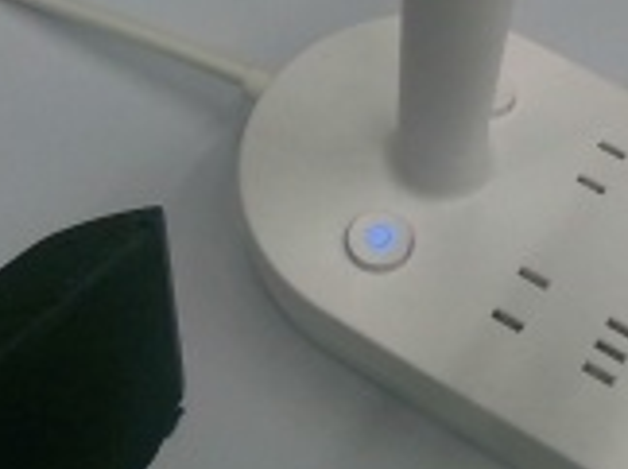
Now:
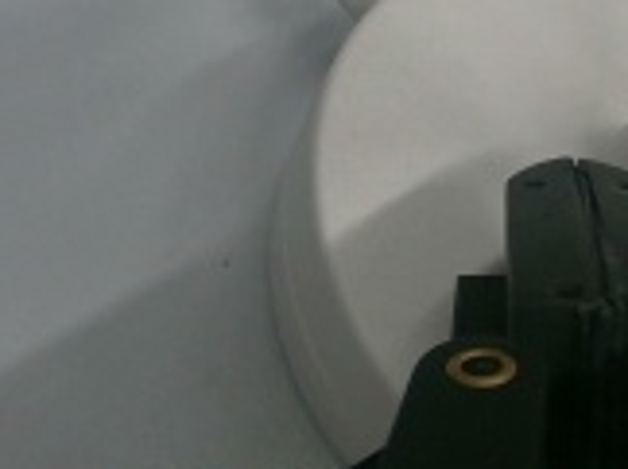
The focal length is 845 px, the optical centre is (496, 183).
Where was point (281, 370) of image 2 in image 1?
[278, 315]
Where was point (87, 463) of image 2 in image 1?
[193, 388]
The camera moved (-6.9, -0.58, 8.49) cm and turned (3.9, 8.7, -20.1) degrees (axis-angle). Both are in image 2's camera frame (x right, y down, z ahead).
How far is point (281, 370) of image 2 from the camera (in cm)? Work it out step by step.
Same point in image 1: (278, 315)
Lens distortion: small
Corrected for the turn = (278, 315) rotated by (-3.9, -8.7, 20.1) degrees = (88, 270)
Disparity in x = 88 - 281 = -193 px
Pixels from centre = 88 - 496 = -408 px
Depth = (focal length * move right - pixels from centre * move ahead) / disparity = (845 * (-6.9) - (-408) * 8.49) / (-193) = (-5830.5 - (-3463.92)) / (-193) = -2366.58 / (-193) = 12.3 cm
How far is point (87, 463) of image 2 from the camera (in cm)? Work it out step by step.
Same point in image 1: (193, 388)
Lens distortion: small
Corrected for the turn = (193, 388) rotated by (-3.9, -8.7, 20.1) degrees = (-34, 315)
Disparity in y = 315 - 463 = -148 px
Pixels from centre = 315 - 183 = 132 px
Depth = (focal length * move down - pixels from centre * move ahead) / disparity = (845 * (-0.58) - 132 * 8.49) / (-148) = (-490.1 - 1120.68) / (-148) = -1610.78 / (-148) = 10.9 cm
